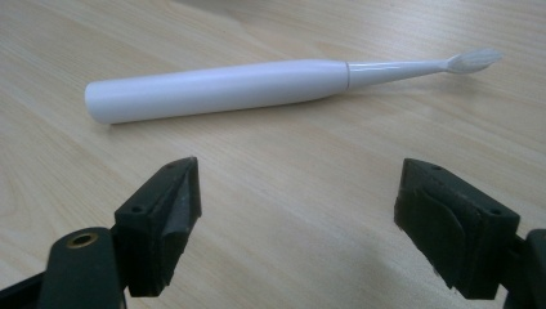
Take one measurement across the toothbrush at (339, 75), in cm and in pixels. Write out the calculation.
Real size ≈ 24.0 cm
Edges: (85, 104), (497, 58)
Size in the image = √((497 − 85)² + (104 − 58)²) = 415 px
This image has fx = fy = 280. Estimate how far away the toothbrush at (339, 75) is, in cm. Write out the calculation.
Depth = focal length × real size / size in the image = 280 × 24.0 / 415 = 16.2 cm
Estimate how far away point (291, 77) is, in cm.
15.8
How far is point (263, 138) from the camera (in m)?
0.162
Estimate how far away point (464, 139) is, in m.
0.148
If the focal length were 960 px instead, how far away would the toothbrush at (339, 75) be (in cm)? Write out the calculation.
Depth = focal length × real size / size in the image = 960 × 24.0 / 415 = 55.5 cm
